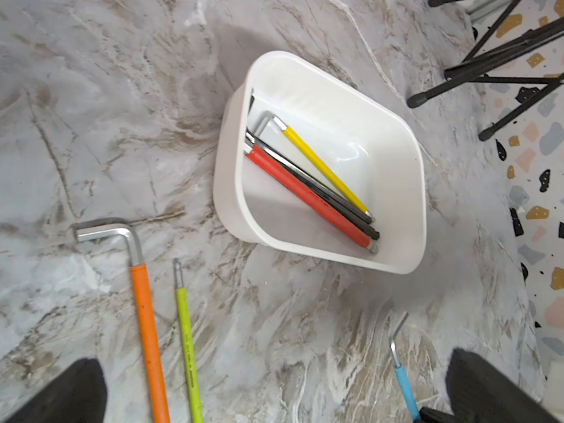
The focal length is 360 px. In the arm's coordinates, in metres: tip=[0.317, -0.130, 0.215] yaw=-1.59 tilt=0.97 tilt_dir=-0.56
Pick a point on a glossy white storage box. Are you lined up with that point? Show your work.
Glossy white storage box: pixel (363, 140)
Spot straight below the gripper: (102, 324)
Offset right in the picture: about 0.263 m
Offset up in the picture: about 0.184 m
Picture right, in the arm's axes = (cos(yaw), sin(yaw)) = (cos(-1.59), sin(-1.59)) = (-0.019, -1.000)
Picture up, in the arm's axes = (-sin(yaw), cos(yaw)) = (1.000, -0.019)
Move = offset right * picture right + offset up * picture up = 0.263 * (-0.019, -1.000) + 0.184 * (1.000, -0.019) = (0.179, -0.266) m
Target = tip + move = (0.317, -0.130) + (0.179, -0.266) = (0.496, -0.396) m
Length of the move = sqrt(0.179^2 + (-0.266)^2) = 0.321 m
Lined up (within 0.02 m)? 0.321 >= 0.02, so no
